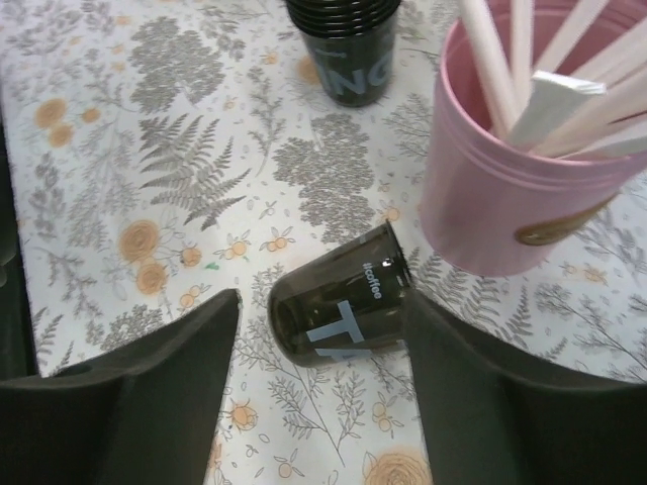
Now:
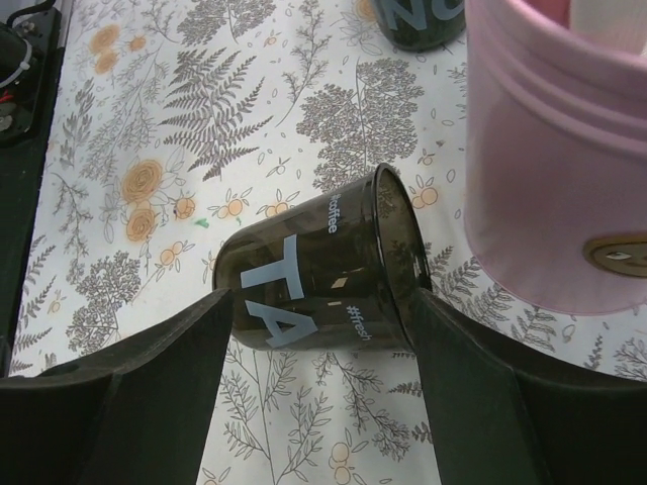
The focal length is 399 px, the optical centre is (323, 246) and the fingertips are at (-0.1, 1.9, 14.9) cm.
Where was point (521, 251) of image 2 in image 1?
[473, 242]
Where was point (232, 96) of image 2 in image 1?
[206, 155]
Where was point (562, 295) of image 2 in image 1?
[497, 265]
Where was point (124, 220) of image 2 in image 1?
[132, 278]
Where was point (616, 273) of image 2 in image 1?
[528, 244]
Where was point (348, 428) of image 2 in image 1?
[380, 391]
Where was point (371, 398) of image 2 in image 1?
[390, 366]
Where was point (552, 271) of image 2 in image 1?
[489, 251]
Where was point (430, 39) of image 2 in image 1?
[364, 98]
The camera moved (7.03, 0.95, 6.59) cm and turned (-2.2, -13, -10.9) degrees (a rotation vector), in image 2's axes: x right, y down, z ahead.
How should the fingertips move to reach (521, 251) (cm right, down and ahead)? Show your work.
Match in image 1: (473, 242)
Lens distortion: small
Without the rotation = (473, 242) rotated by (2.2, 13, 10.9) degrees = (587, 267)
Disparity in x = 587 - 521 = 66 px
Pixels from centre = 587 - 323 = 264 px
Depth = (focal length * move right - pixels from centre * move ahead) / disparity = (399 * 7.03 - 264 * 6.59) / 66 = (2804.97 - 1739.76) / 66 = 1065.21 / 66 = 16.1 cm
Right of the camera = (x - centre x) * depth / focal length = (521 - 323) * 16.1 / 399 = 8.0 cm
Down from the camera = (y - centre y) * depth / focal length = (251 - 246) * 16.1 / 399 = 0.2 cm
Offset = (right, down, depth) - fingertips = (8.0, 0.2, 16.1) - (-0.1, 1.9, 14.9) = (8.1, -1.7, 1.2) cm
Would the fingertips close on that exact spot? no
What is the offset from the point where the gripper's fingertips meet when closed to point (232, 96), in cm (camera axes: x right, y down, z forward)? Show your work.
Match in image 1: (206, 155)
Lens distortion: small
Without the rotation = (206, 155) rotated by (2.2, 13, 10.9) degrees = (319, 131)
Disparity in x = 319 - 232 = 87 px
Pixels from centre = 319 - 323 = -4 px
Depth = (focal length * move right - pixels from centre * move ahead) / disparity = (399 * 7.03 - (-4) * 6.59) / 87 = (2804.97 - (-26.36)) / 87 = 2831.33 / 87 = 32.5 cm
Right of the camera ~ -7.5 cm
Down from the camera ~ -12.4 cm
Offset = (right, down, depth) - fingertips = (-7.5, -12.4, 32.5) - (-0.1, 1.9, 14.9) = (-7.4, -14.3, 17.6) cm
Would the fingertips close on that exact spot? no
